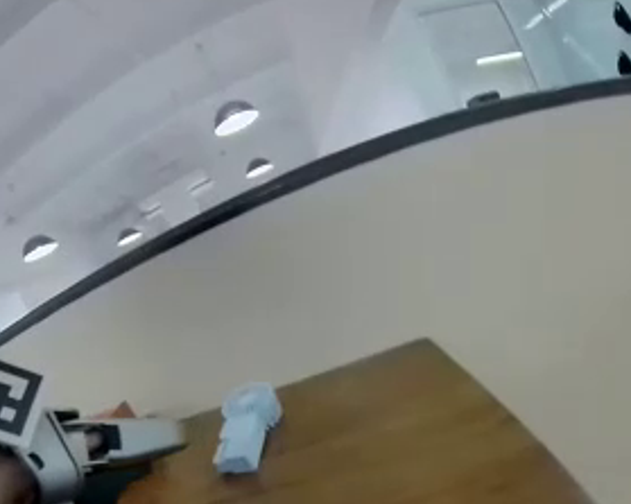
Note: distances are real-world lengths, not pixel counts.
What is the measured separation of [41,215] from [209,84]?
318.9cm

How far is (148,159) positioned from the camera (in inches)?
193.62

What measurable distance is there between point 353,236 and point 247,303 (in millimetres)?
170

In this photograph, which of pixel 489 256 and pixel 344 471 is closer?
pixel 344 471

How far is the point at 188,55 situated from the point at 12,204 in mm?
3181

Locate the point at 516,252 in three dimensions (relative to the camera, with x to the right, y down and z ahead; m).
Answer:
(0.286, -0.013, 0.491)

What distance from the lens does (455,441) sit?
259 mm

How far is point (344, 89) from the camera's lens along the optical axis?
12.960 feet

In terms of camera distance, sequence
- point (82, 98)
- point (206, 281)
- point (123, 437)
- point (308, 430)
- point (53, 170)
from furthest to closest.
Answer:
1. point (53, 170)
2. point (82, 98)
3. point (206, 281)
4. point (308, 430)
5. point (123, 437)

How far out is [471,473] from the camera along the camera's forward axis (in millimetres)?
218

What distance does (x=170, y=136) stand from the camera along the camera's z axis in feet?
15.73

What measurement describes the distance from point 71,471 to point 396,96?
3596 millimetres

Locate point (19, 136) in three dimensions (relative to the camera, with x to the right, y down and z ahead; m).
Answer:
(-3.228, -1.615, 3.140)

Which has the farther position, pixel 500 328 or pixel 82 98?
pixel 82 98

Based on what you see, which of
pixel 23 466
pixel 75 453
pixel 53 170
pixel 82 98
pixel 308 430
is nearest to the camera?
pixel 23 466

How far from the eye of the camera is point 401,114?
3.33m

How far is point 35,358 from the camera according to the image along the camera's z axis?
443 mm

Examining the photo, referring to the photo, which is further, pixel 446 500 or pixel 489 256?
pixel 489 256

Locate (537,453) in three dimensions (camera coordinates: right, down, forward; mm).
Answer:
(176, 134, 217)

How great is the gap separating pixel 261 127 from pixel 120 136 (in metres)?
2.15

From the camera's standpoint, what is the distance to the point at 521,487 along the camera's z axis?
0.19 metres

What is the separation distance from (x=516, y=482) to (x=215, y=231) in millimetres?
428

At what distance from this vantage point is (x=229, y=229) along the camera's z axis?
465 millimetres
